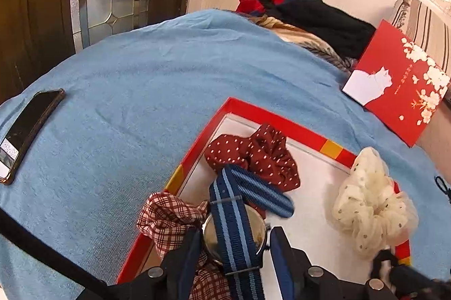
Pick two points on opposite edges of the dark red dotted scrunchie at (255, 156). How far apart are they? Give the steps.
True span ≈ 8.1 cm
Opposite edges: (212, 140), (296, 164)
Span in the image = √((296 - 212)² + (164 - 140)²) = 87 px
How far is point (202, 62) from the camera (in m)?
0.32
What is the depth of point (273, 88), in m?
0.32
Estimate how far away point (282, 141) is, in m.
0.19
